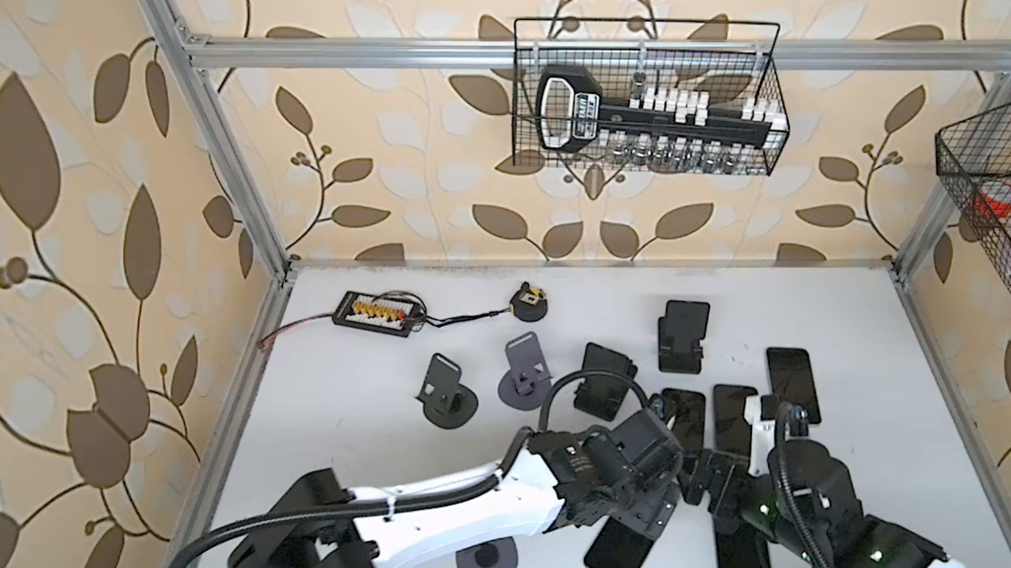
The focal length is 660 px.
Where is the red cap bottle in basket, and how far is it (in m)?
(997, 197), 0.895 m
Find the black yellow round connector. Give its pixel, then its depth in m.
(525, 295), 1.144 m
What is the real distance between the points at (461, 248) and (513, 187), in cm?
18.4
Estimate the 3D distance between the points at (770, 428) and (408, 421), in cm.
55.8
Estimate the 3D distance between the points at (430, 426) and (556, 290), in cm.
35.2
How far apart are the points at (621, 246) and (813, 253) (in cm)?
36.6
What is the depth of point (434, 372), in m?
0.977
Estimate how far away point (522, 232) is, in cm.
121.7
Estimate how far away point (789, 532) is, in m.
0.648
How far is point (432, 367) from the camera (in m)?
0.982
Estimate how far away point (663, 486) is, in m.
0.731
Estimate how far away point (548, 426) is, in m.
0.695
